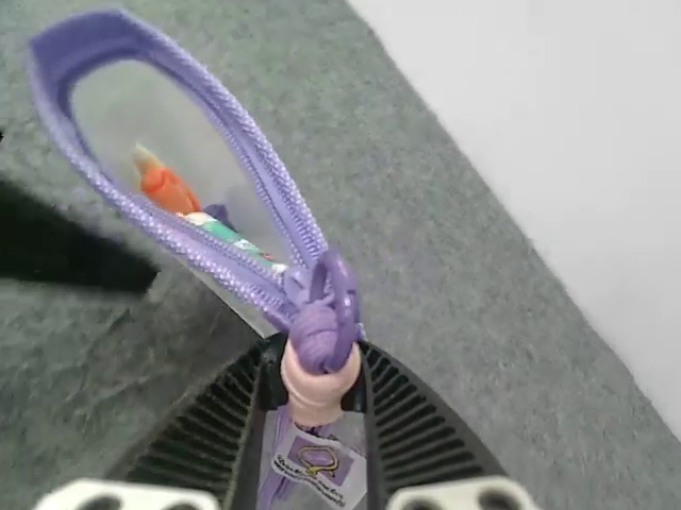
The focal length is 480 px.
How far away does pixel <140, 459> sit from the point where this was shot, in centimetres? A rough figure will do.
8 centimetres, roughly.
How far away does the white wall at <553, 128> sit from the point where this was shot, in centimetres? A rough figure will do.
44 centimetres, roughly.
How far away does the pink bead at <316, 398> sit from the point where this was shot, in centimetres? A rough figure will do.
11 centimetres, roughly.
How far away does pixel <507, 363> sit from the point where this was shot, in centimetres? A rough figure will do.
42 centimetres, roughly.
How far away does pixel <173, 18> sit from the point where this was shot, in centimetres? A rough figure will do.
42 centimetres, roughly.
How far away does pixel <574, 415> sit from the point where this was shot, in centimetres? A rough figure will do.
43 centimetres, roughly.
